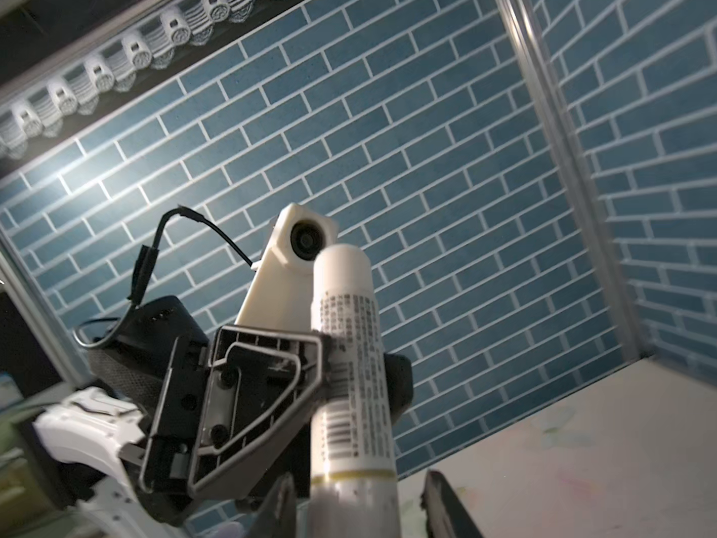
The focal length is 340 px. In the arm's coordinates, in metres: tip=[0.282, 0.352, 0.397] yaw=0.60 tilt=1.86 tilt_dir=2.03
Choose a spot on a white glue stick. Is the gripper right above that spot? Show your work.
White glue stick: pixel (353, 397)
Where the gripper would land: (352, 490)
Error right in the image ≈ 0.008 m
Error up in the image ≈ 0.012 m
Image right, in the arm's axes = (cos(yaw), sin(yaw)) = (cos(0.60), sin(0.60)) = (0.825, 0.565)
Image up, in the arm's axes = (-sin(yaw), cos(yaw)) = (-0.565, 0.825)
Move = error right × image right + error up × image up = 0.008 × (0.825, 0.565) + 0.012 × (-0.565, 0.825) = (0.000, 0.014) m
New position = tip + move = (0.282, 0.352) + (0.000, 0.014) = (0.282, 0.366) m
Distance to move = √(0.000² + 0.014²) = 0.014 m
Lined up (within 0.02 m)? 0.014 < 0.02, so yes
